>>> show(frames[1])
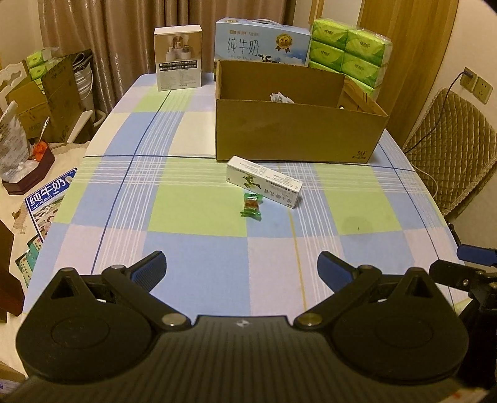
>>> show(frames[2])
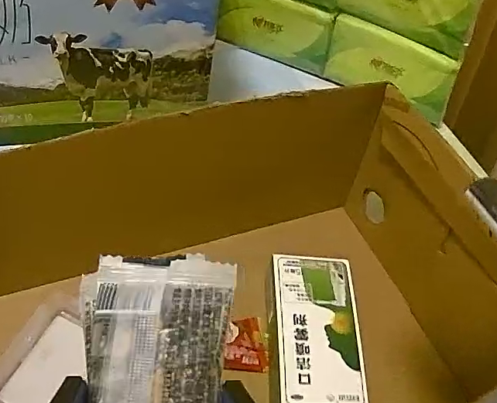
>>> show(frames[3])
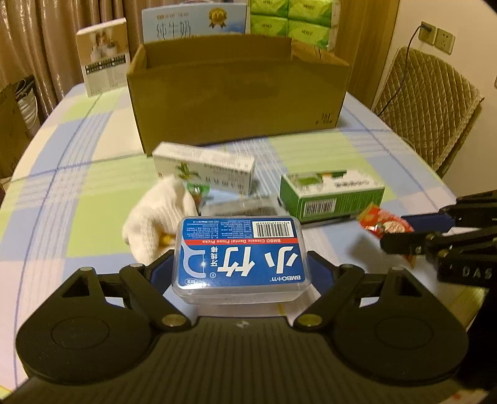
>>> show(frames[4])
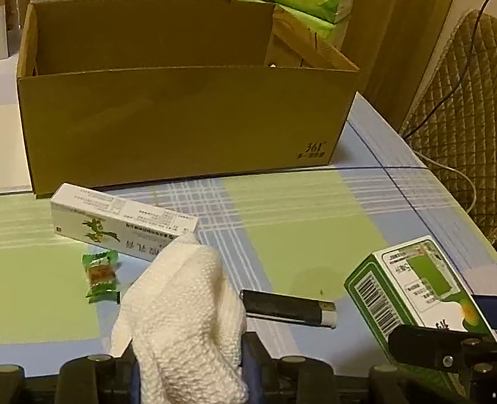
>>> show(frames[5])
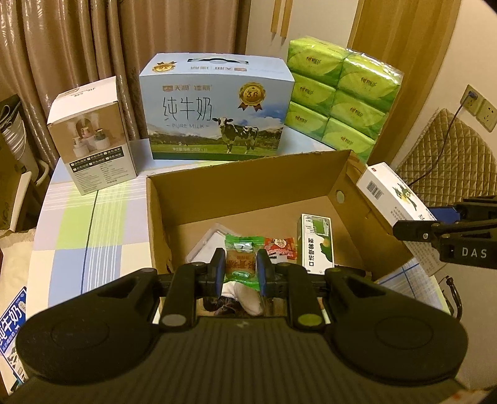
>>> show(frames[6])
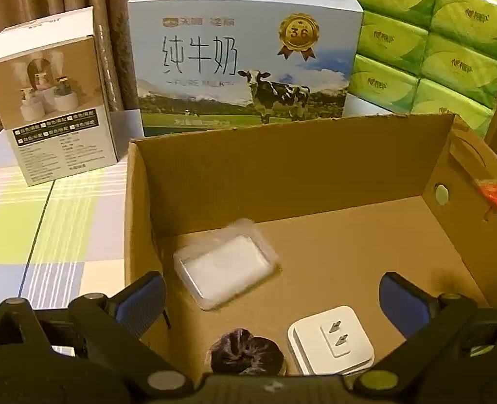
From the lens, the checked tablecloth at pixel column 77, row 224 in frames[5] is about thirty-six centimetres away.
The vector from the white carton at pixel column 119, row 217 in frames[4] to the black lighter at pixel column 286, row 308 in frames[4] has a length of fifteen centimetres.
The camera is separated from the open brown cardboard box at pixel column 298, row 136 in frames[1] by forty centimetres.
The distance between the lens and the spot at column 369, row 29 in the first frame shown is fifty-seven centimetres.
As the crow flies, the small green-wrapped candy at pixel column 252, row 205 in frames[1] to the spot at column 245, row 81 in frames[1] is thirty-three centimetres.
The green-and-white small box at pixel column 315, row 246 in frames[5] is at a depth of thirty-five centimetres.
